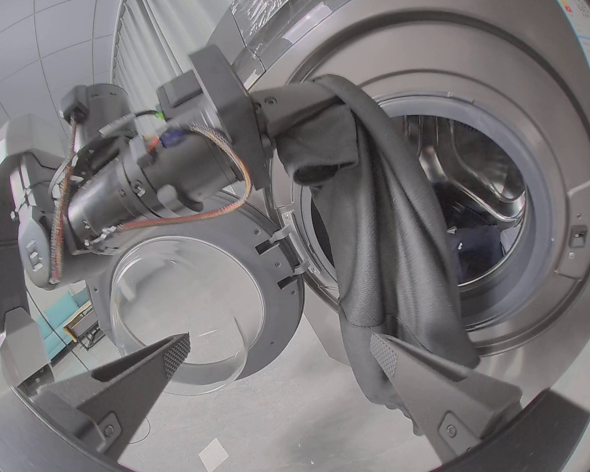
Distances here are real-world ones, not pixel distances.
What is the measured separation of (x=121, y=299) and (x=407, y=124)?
2.219ft

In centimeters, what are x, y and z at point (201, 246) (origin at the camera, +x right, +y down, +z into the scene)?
(-14.8, 1.7, 28.8)

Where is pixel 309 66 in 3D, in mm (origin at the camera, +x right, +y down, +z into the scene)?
(18, -174, 162)

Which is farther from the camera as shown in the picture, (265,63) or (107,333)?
(107,333)

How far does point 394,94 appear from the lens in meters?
0.14

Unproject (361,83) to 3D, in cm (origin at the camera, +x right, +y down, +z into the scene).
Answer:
(6.6, -14.5, 15.3)

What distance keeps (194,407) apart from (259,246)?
30.70 inches

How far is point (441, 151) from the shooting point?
34.0 cm

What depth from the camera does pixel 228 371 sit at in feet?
0.97

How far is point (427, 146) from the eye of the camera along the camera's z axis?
1.160 ft

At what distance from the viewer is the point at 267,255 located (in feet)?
1.04

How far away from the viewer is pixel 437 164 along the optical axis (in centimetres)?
36.2

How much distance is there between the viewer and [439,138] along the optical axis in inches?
12.90

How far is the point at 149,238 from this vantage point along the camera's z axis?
0.26m

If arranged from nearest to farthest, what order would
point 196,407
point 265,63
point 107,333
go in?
point 265,63, point 107,333, point 196,407

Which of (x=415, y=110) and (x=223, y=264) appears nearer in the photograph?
(x=415, y=110)

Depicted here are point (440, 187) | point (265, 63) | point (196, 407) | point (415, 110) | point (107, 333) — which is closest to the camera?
point (415, 110)

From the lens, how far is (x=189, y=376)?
30.9cm

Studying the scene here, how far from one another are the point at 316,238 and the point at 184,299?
0.26 metres

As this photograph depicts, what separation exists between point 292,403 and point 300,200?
1.976ft

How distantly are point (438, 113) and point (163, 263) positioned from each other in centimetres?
40.0

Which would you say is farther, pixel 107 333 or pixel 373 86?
pixel 107 333

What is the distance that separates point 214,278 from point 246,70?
0.31m
